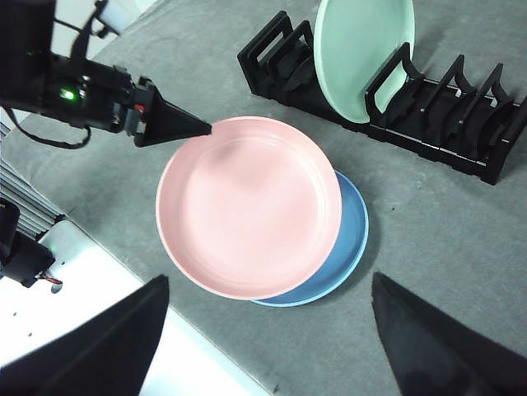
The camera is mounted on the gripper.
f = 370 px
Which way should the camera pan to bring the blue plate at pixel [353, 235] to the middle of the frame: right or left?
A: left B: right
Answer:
B
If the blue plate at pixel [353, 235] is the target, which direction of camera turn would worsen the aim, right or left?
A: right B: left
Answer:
B
